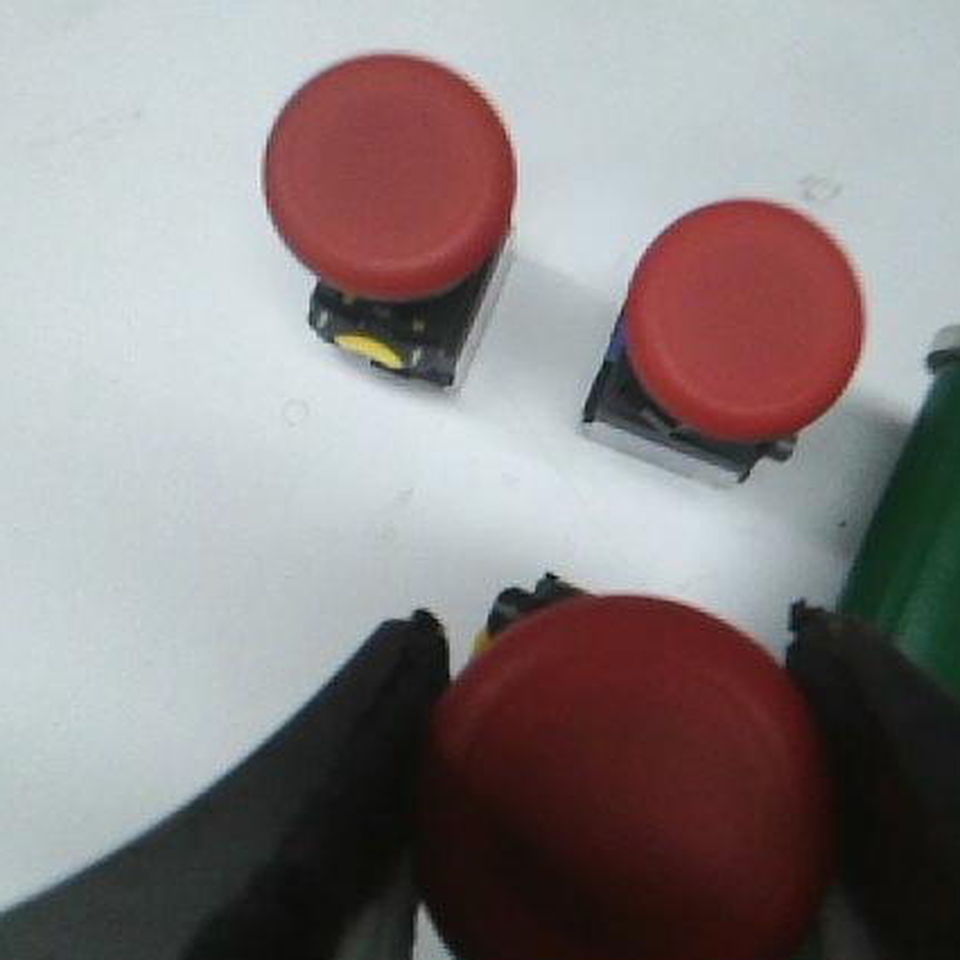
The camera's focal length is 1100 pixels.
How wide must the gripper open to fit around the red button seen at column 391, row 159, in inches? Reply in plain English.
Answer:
About 1.5 inches, judging by the image.
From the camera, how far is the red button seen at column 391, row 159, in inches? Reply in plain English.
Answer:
About 6.7 inches from the camera.
